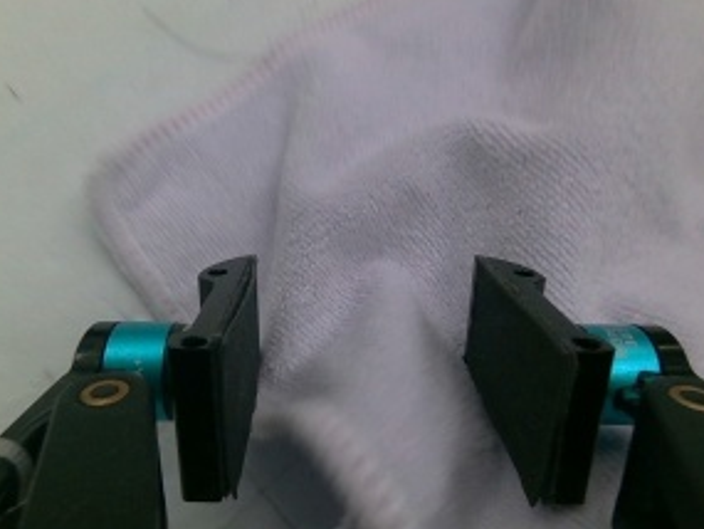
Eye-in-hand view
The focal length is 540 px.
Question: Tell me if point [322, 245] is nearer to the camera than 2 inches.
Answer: No.

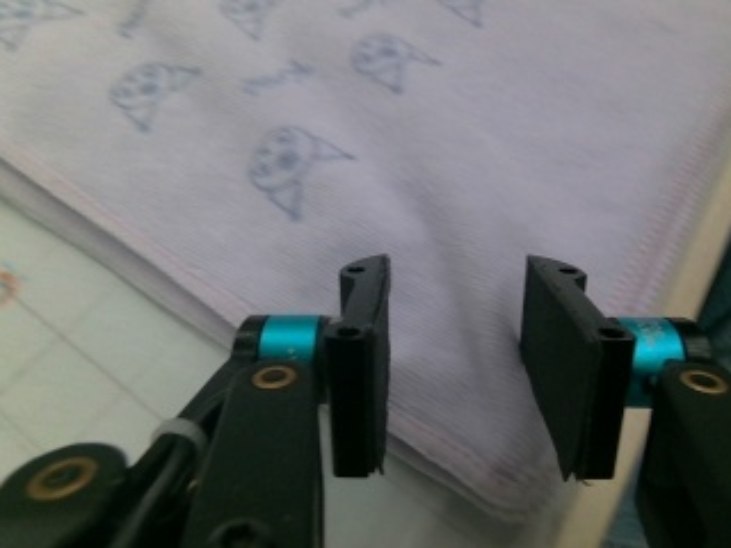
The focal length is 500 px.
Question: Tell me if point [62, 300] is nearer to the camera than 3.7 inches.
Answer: No.

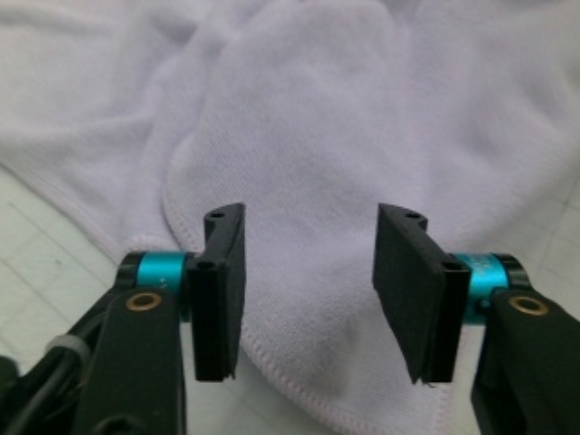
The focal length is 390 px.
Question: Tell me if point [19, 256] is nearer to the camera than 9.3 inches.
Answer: Yes.

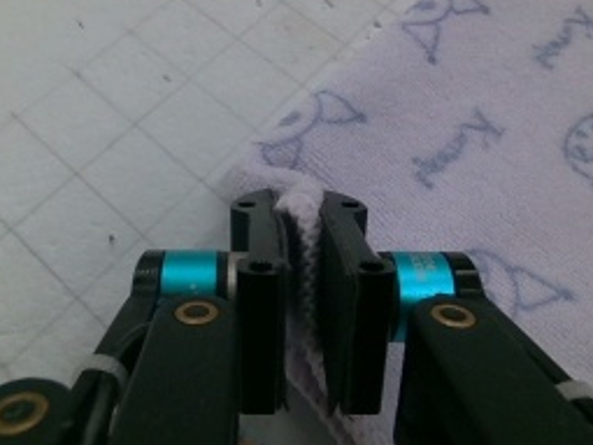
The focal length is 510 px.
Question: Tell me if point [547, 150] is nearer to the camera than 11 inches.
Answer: Yes.

